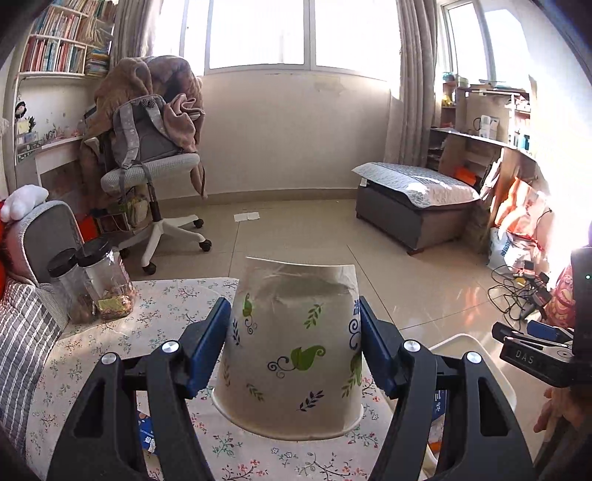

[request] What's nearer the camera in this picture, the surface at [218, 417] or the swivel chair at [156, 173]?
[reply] The surface at [218, 417]
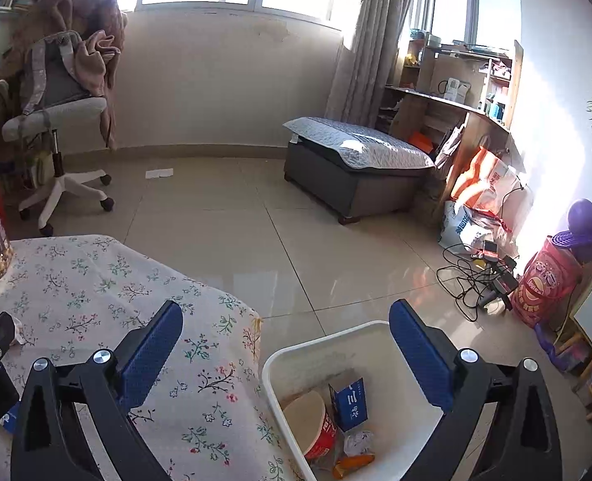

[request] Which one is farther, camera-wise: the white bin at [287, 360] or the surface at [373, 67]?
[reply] The surface at [373, 67]
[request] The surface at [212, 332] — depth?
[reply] 0.287 m
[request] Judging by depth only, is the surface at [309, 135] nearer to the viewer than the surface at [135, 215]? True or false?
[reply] False
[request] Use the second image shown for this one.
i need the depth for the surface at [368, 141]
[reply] 0.989 m
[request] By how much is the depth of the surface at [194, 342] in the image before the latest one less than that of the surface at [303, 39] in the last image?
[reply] 1.245 m
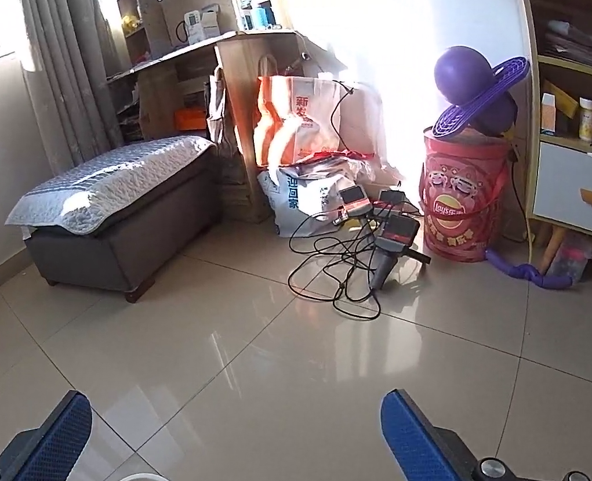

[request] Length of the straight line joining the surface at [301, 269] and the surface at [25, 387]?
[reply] 0.866 m
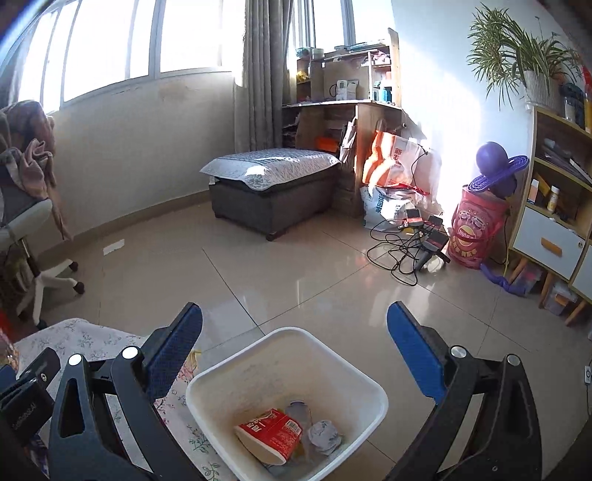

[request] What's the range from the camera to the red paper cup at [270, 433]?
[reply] 0.301 m
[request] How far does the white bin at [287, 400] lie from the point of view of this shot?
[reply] 0.423 m
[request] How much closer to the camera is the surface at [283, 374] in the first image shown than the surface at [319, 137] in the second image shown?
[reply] 1.021 m
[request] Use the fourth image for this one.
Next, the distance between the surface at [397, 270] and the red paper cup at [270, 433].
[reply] 0.790 m
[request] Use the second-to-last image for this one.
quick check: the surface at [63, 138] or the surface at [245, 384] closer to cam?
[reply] The surface at [245, 384]
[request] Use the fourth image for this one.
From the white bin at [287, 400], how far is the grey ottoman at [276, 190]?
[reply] 0.859 m
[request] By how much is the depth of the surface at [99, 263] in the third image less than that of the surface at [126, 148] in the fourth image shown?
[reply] 0.240 m
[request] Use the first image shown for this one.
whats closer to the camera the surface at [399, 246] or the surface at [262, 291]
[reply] The surface at [262, 291]
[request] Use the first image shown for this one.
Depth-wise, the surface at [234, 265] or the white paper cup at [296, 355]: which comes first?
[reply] The white paper cup at [296, 355]
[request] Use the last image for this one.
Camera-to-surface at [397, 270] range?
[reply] 0.892 m
